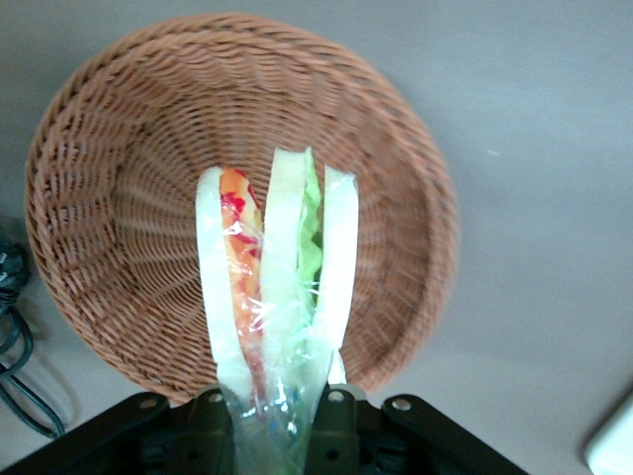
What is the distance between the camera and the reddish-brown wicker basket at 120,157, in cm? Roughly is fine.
28
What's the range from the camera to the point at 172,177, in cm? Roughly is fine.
28
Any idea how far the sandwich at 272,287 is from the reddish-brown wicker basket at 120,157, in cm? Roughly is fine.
22
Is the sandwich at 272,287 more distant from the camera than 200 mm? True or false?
False
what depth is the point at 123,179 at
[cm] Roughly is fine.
29
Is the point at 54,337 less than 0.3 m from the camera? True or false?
False
